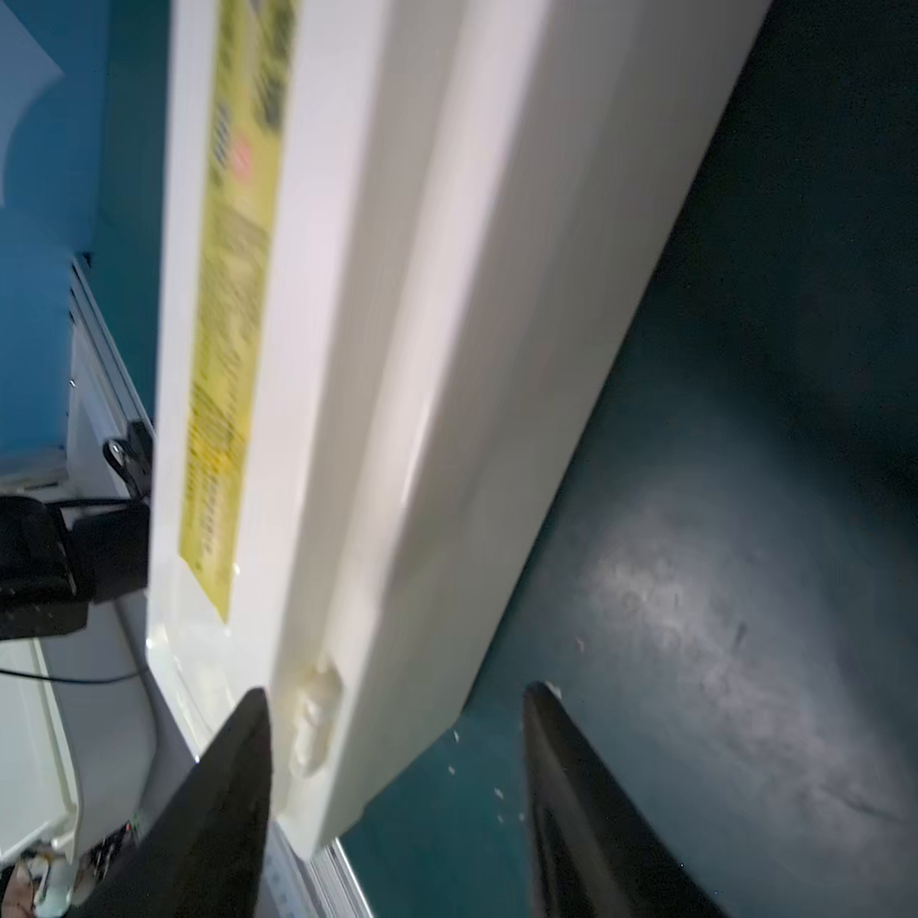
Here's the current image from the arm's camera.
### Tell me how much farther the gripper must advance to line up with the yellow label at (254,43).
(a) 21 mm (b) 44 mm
b

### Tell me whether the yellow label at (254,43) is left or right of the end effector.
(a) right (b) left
b

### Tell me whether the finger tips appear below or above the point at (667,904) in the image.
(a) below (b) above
b

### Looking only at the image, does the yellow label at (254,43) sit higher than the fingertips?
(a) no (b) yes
b

